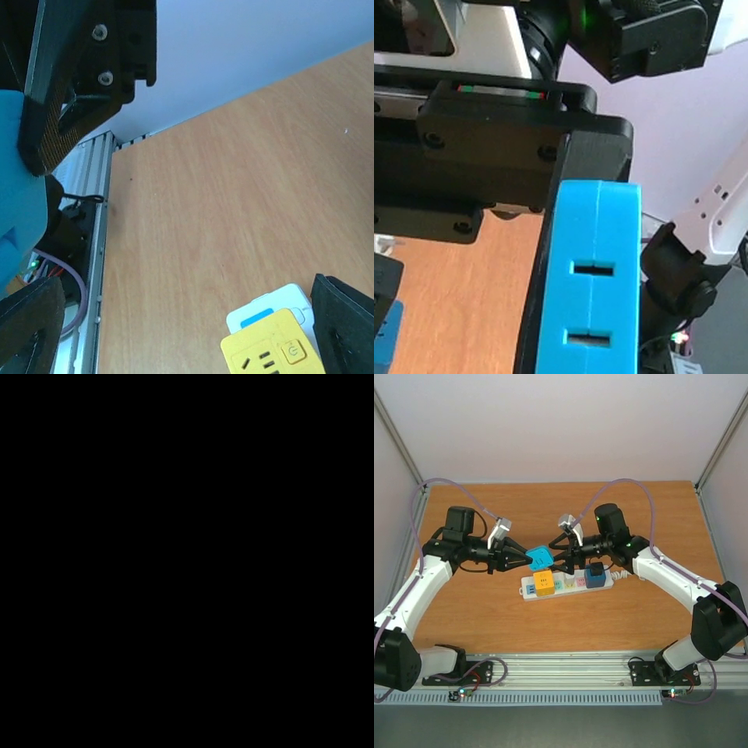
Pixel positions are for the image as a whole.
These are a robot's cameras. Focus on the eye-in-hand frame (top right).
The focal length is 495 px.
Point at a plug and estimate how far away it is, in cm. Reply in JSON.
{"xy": [582, 360], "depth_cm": 7.9}
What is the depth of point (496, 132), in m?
0.16
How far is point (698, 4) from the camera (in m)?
0.23
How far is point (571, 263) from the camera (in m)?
0.09
